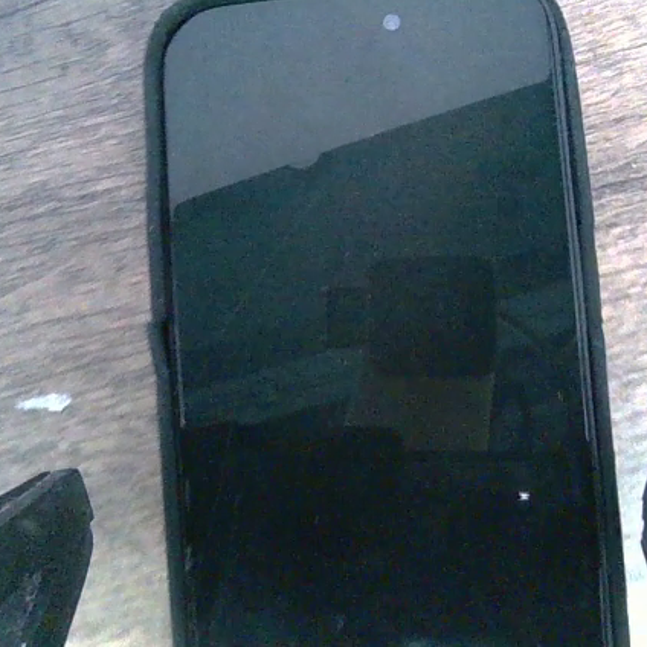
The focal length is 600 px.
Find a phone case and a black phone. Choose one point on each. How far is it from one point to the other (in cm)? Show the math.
Phone case: pixel (183, 9), depth ≈ 10.6 cm
Black phone: pixel (388, 441), depth ≈ 10.1 cm
Gap in the image plane ≈ 8.4 cm
Depth gap = 10.6 - 10.1 = 0.5 cm
Straight-line distance = sqrt(gap in the image plane^2 + depth gap^2) = sqrt(8.4^2 + 0.5^2) = 8.4 cm
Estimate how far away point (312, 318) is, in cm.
10.2
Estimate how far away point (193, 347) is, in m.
0.103
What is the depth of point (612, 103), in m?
0.114
